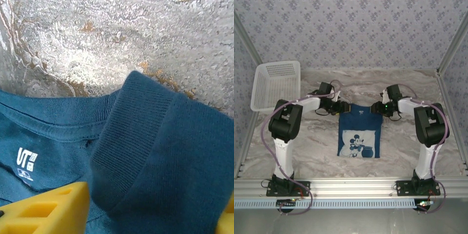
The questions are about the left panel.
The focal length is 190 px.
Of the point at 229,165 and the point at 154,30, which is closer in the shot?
the point at 229,165

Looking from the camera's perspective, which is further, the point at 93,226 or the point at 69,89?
the point at 69,89

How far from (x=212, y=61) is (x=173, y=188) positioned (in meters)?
0.056

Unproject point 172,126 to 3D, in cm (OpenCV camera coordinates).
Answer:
(2.2, 0.4, 7.4)

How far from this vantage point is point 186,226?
6.8cm

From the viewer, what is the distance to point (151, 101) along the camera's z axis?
3.18 inches

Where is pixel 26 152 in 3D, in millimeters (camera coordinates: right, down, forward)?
(-59, 23, 130)

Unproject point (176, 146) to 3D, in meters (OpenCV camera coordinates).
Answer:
(0.023, 0.011, 0.072)

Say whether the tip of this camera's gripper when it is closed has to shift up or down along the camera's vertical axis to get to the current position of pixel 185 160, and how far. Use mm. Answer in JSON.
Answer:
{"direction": "up", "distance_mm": 19}

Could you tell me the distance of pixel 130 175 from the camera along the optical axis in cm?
8.0

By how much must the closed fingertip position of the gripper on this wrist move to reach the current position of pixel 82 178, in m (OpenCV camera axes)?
(-0.028, -0.002, 0.013)

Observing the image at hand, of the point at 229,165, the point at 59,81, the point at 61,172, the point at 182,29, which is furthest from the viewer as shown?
the point at 59,81

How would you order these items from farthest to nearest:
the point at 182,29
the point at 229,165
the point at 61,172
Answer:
the point at 61,172 → the point at 182,29 → the point at 229,165

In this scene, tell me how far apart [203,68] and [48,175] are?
0.104 metres

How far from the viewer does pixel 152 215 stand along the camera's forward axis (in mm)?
75

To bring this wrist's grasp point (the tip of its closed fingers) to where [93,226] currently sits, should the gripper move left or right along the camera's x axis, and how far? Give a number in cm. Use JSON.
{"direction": "left", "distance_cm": 2.1}

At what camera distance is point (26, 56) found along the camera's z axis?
15.7 centimetres

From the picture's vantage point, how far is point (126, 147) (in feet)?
0.269

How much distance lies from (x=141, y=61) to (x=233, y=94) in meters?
0.047

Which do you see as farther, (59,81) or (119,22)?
(59,81)

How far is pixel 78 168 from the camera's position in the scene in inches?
4.23

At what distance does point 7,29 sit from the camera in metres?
0.169

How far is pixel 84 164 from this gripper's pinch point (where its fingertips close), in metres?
0.031

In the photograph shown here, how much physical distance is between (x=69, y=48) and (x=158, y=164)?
9.7 cm

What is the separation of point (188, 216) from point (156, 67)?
68 millimetres

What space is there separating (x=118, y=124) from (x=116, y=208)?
37 mm

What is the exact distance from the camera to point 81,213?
83 mm
